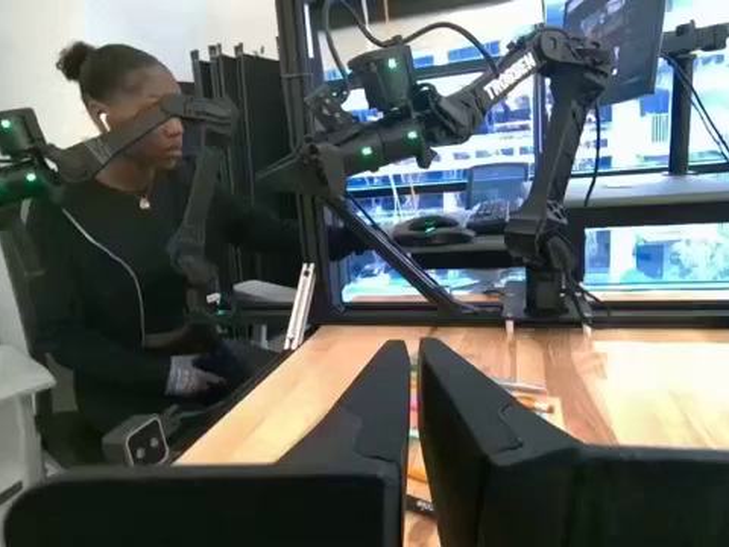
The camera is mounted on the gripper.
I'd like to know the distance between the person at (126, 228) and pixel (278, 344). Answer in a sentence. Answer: The person at (126, 228) and pixel (278, 344) sit about 14.8 inches from each other.
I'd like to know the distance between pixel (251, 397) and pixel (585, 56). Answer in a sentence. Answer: Pixel (251, 397) and pixel (585, 56) sit about 24.9 inches from each other.
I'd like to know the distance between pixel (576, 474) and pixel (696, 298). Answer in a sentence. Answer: Pixel (576, 474) and pixel (696, 298) sit about 34.0 inches from each other.
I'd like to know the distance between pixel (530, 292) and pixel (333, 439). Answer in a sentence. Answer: Pixel (530, 292) and pixel (333, 439) sit about 28.7 inches from each other.
